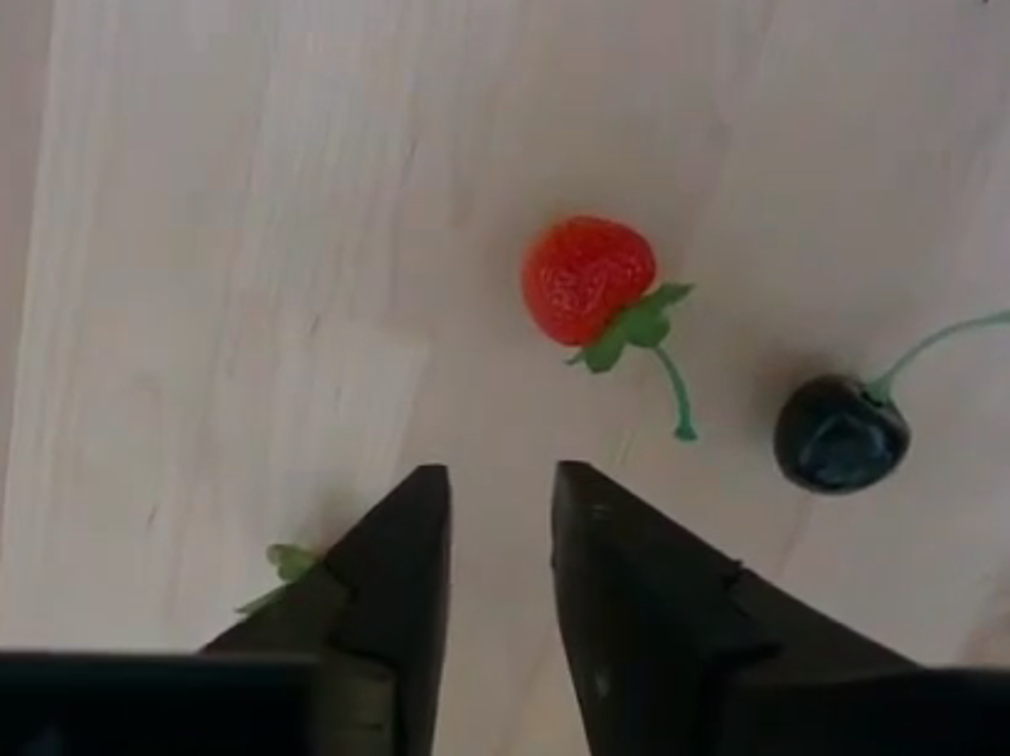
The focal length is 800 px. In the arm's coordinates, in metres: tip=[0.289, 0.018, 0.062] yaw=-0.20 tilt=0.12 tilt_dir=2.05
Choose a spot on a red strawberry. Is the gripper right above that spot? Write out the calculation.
Red strawberry: pixel (597, 311)
Going straight down, the gripper lands at: (482, 373)
Gap right in the picture ≈ 0.022 m
Gap up in the picture ≈ 0.017 m
Picture right, in the arm's axes = (cos(yaw), sin(yaw)) = (cos(-0.20), sin(-0.20)) = (0.980, -0.199)
Picture up, in the arm's axes = (-sin(yaw), cos(yaw)) = (0.199, 0.980)
Move = gap right × picture right + gap up × picture up = 0.022 × (0.980, -0.199) + 0.017 × (0.199, 0.980) = (0.025, 0.012) m
Goal = tip + move = (0.289, 0.018) + (0.025, 0.012) = (0.314, 0.030) m
Length of the move = √(0.025² + 0.012²) = 0.028 m
Lined up (within 0.02 m)? 0.028 ≥ 0.02, so no
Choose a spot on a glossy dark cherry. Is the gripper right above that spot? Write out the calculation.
Glossy dark cherry: pixel (843, 434)
Going straight down, the gripper lands at: (482, 373)
Gap right in the picture ≈ 0.071 m
Gap up in the picture ≈ -0.006 m
Picture right, in the arm's axes = (cos(yaw), sin(yaw)) = (cos(-0.20), sin(-0.20)) = (0.980, -0.199)
Picture up, in the arm's axes = (-sin(yaw), cos(yaw)) = (0.199, 0.980)
Move = gap right × picture right + gap up × picture up = 0.071 × (0.980, -0.199) + (-0.006) × (0.199, 0.980) = (0.068, -0.020) m
Goal = tip + move = (0.289, 0.018) + (0.068, -0.020) = (0.357, -0.002) m
Length of the move = √(0.068² + (-0.020)²) = 0.071 m
Lined up (within 0.02 m)? 0.071 ≥ 0.02, so no
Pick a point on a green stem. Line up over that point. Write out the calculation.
Green stem: pixel (1008, 318)
Going straight down, the gripper lands at: (482, 373)
Gap right in the picture ≈ 0.108 m
Gap up in the picture ≈ 0.015 m
Picture right, in the arm's axes = (cos(yaw), sin(yaw)) = (cos(-0.20), sin(-0.20)) = (0.980, -0.199)
Picture up, in the arm's axes = (-sin(yaw), cos(yaw)) = (0.199, 0.980)
Move = gap right × picture right + gap up × picture up = 0.108 × (0.980, -0.199) + 0.015 × (0.199, 0.980) = (0.109, -0.007) m
Goal = tip + move = (0.289, 0.018) + (0.109, -0.007) = (0.398, 0.011) m
Length of the move = √(0.109² + (-0.007)²) = 0.109 m
Already lined up (within 0.02 m)? 0.109 ≥ 0.02, so no
